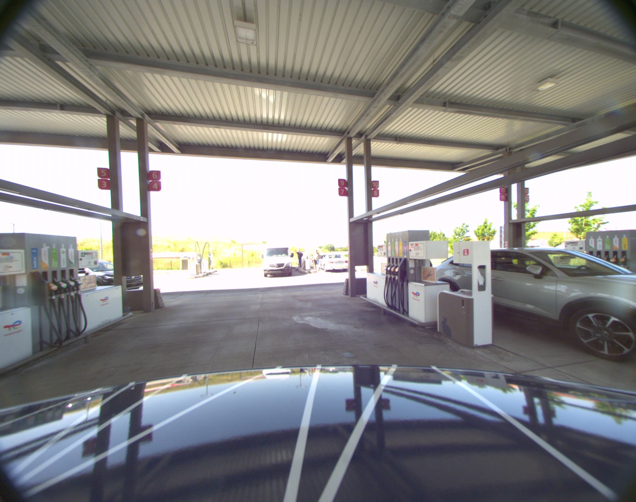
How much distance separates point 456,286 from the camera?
17.1 feet

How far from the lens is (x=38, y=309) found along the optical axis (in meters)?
3.40

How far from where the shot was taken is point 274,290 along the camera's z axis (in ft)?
35.0

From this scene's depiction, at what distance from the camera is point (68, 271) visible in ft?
13.5

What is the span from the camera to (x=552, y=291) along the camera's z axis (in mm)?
3568

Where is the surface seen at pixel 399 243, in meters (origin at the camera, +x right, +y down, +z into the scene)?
(1.79, -0.22, 4.97)

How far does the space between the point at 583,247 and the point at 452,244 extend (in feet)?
99.1

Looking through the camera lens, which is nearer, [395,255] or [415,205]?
[415,205]

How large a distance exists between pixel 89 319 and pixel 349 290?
257 inches

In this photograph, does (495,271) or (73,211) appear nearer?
(495,271)

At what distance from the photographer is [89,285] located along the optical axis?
192 inches

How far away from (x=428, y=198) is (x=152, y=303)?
310 inches

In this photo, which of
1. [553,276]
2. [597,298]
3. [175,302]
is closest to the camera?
[597,298]

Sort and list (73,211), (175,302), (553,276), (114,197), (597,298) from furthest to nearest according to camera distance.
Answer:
(175,302) → (114,197) → (73,211) → (553,276) → (597,298)

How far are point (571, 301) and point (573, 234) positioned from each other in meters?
26.7

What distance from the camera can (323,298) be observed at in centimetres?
833

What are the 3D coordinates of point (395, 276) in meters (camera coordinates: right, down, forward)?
(1.74, 0.52, 5.09)

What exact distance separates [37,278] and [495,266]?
7.11 metres

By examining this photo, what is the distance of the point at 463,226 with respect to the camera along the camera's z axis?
34.1 meters

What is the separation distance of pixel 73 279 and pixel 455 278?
802 centimetres

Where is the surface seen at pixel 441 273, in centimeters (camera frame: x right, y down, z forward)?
(320, 53, 583)

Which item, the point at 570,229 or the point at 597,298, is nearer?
the point at 597,298

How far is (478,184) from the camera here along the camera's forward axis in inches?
114
